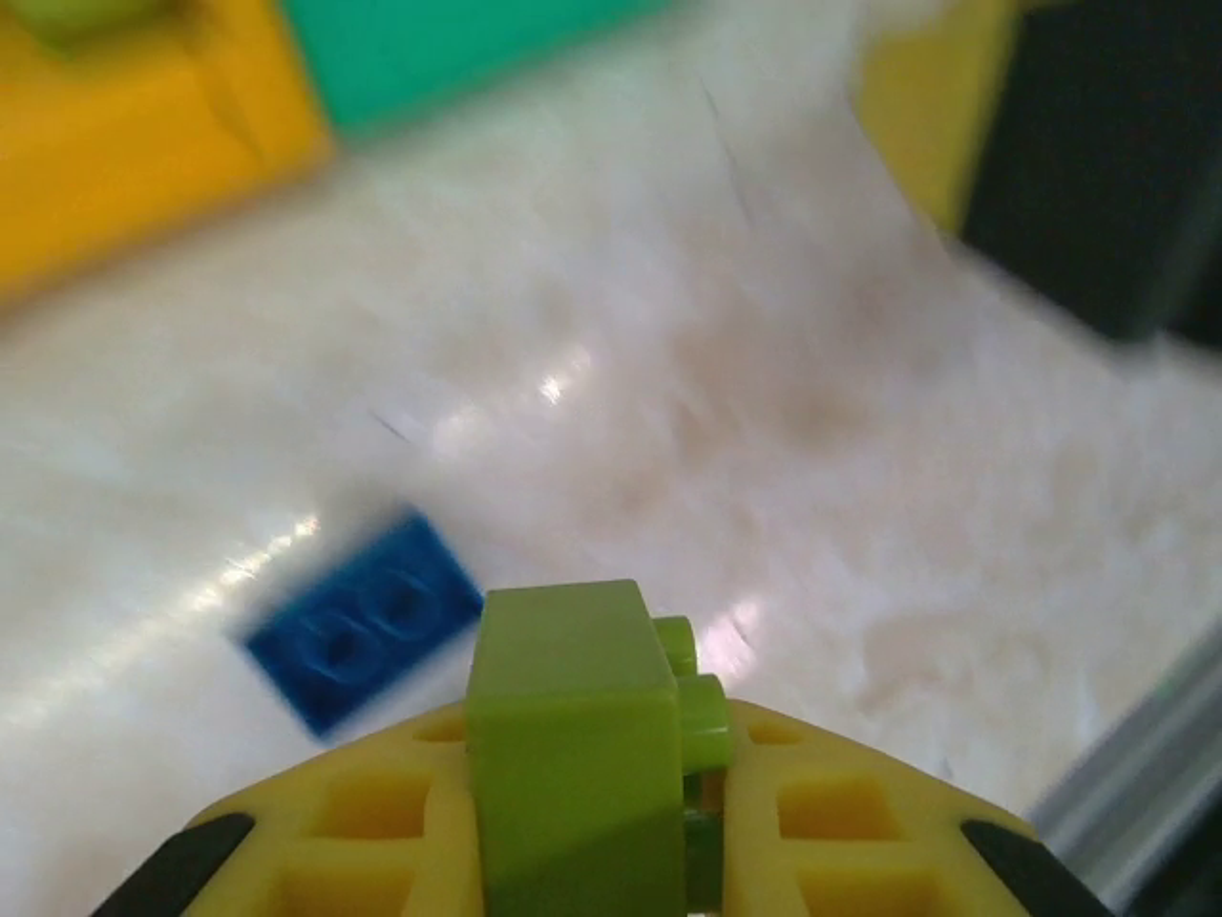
A time-of-flight sensor at the camera times light round trips. Which gives the shorter round trip: the blue brick at (363, 623) or the lime brick at (573, 738)? Answer: the lime brick
Is it false that the blue brick at (363, 623) sits right of the photo's centre? Answer: yes
Which piece, left or right, would the blue brick at (363, 623) land in if the picture were sliced top to bottom at a point between the lime brick at (573, 738) and the blue brick at (363, 623)? Answer: left
If the lime brick at (573, 738) and the blue brick at (363, 623) were lined up directly in front of the lens without changing how far each is from it, which would stay fully visible, the blue brick at (363, 623) or the lime brick at (573, 738)? Answer: the lime brick
